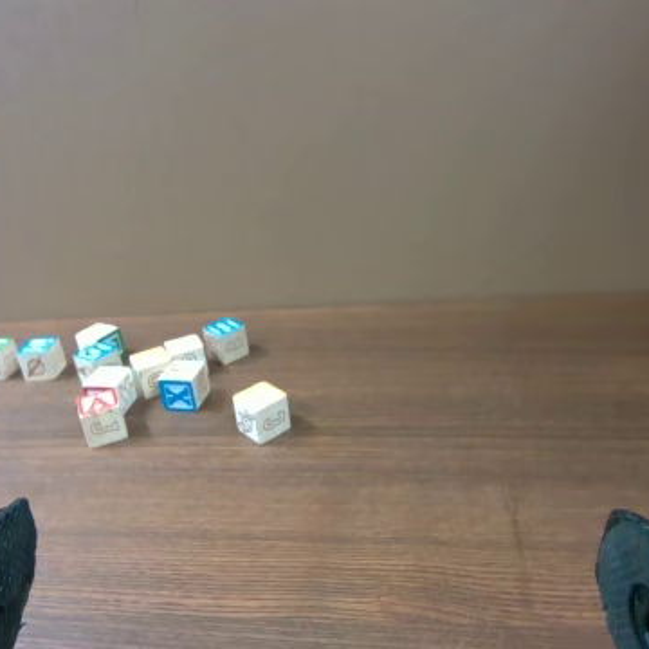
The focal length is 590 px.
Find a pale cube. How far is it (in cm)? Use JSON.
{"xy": [100, 408], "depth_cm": 43.4}
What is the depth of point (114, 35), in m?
0.547
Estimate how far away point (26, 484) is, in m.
0.408
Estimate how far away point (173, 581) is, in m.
0.319
